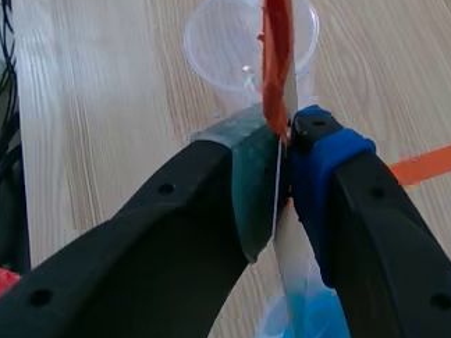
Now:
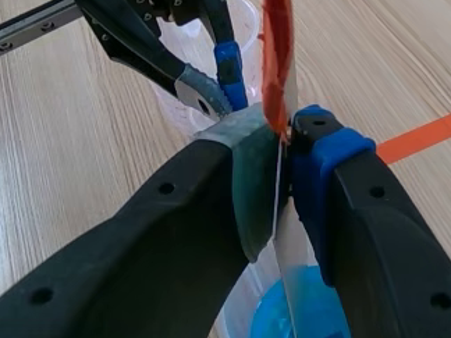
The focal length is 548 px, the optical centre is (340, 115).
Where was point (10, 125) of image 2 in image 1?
[73, 83]
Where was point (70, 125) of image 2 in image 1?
[128, 90]
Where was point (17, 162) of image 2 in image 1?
[79, 124]
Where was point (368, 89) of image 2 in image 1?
[422, 88]
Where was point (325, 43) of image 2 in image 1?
[384, 26]
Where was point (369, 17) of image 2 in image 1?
out of view
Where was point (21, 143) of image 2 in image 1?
[83, 104]
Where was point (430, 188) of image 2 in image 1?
out of view
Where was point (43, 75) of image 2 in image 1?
[103, 29]
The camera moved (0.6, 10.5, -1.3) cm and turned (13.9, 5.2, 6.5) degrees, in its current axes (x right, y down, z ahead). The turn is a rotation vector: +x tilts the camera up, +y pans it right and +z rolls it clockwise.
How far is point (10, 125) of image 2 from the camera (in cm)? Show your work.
Match in image 1: (73, 83)
Lens distortion: too large to triangulate
Depth ≈ 45.8 cm
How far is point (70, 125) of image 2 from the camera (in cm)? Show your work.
Match in image 1: (128, 90)
Lens distortion: small
Corrected for the turn = (128, 90) rotated by (-13.9, -5.2, -6.5) degrees = (69, 255)
Parallax in y = 255 − 125 = 130 px
Pixels from centre = 255 − 115 = 140 px
Depth = (focal length × move down − pixels from centre × move ahead) ÷ parallax = (548 × 10.5 − 140 × (-1.3)) ÷ 130 = (5754 − (-182)) ÷ 130 = 5936 ÷ 130 = 45.7 cm
